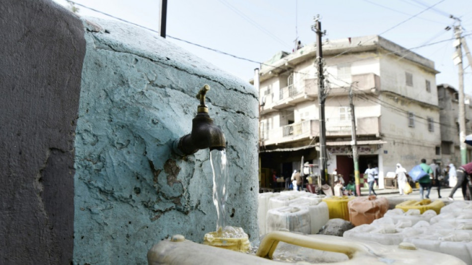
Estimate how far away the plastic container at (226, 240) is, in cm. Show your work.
Opposite edges: (204, 236), (250, 246)
True size ≈ 22.6 cm
Size in the image = √((250 - 204)² + (246 - 236)²) = 47 px
Focal length ≈ 310 px
Depth = focal length · true size / size in the image = 310 · 22.6 / 47 = 149.1 cm
